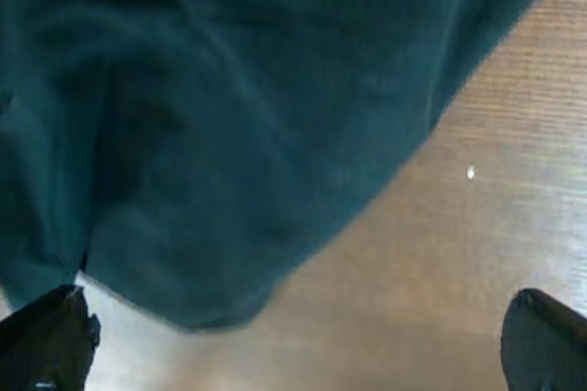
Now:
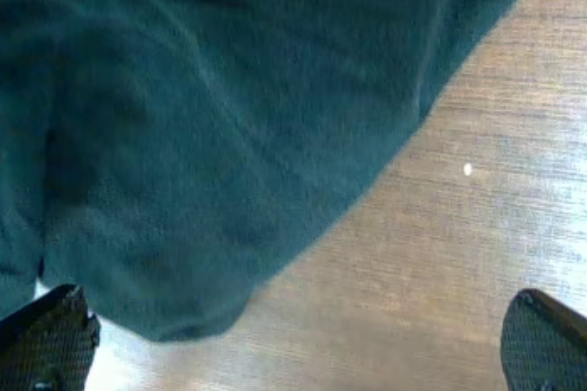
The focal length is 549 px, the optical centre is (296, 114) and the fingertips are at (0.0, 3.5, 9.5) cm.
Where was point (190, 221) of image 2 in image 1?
[221, 220]
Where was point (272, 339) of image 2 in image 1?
[290, 333]
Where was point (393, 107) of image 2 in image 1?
[408, 117]
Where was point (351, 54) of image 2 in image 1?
[373, 72]
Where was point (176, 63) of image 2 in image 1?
[216, 78]
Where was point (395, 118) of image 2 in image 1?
[409, 128]
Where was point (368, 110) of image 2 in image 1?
[386, 120]
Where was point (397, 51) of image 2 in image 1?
[412, 69]
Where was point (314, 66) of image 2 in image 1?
[340, 82]
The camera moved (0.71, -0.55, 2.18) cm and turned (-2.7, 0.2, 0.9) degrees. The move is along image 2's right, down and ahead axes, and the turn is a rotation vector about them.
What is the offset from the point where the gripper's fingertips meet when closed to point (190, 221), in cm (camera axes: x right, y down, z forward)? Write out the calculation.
Same point in image 1: (221, 220)
Lens distortion: small
Without the rotation = (221, 220) rotated by (2.7, -0.2, -0.9) degrees = (221, 195)
Shift in x = 221 - 190 = 31 px
Pixels from centre = 221 - 296 = -75 px
Depth = (focal length * move right - pixels from centre * move ahead) / shift = (549 * 0.71 - (-75) * 2.18) / 31 = (389.79 - (-163.5)) / 31 = 553.29 / 31 = 17.8 cm
Right of the camera = (x - centre x) * depth / focal length = (190 - 296) * 17.8 / 549 = -3.4 cm
Down from the camera = (y - centre y) * depth / focal length = (221 - 114) * 17.8 / 549 = 3.5 cm
Offset = (right, down, depth) - fingertips = (-3.4, 3.5, 17.8) - (0.0, 3.5, 9.5) = (-3.4, 0.0, 8.3) cm
If I closed now, would that point be between the fingertips? no
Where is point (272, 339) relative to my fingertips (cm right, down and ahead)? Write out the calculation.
Same point in image 1: (290, 333)
Lens distortion: small
Without the rotation = (290, 333) rotated by (2.7, -0.2, -0.9) degrees = (291, 304)
Shift in y = 304 - 339 = -35 px
Pixels from centre = 304 - 114 = 190 px
Depth = (focal length * move down - pixels from centre * move ahead) / shift = (549 * (-0.55) - 190 * 2.18) / (-35) = (-301.95 - 414.2) / (-35) = -716.15 / (-35) = 20.5 cm
Right of the camera = (x - centre x) * depth / focal length = (272 - 296) * 20.5 / 549 = -0.9 cm
Down from the camera = (y - centre y) * depth / focal length = (339 - 114) * 20.5 / 549 = 8.4 cm
Offset = (right, down, depth) - fingertips = (-0.9, 8.4, 20.5) - (0.0, 3.5, 9.5) = (-0.9, 4.9, 11.0) cm
If I closed now, would that point be between the fingertips? no
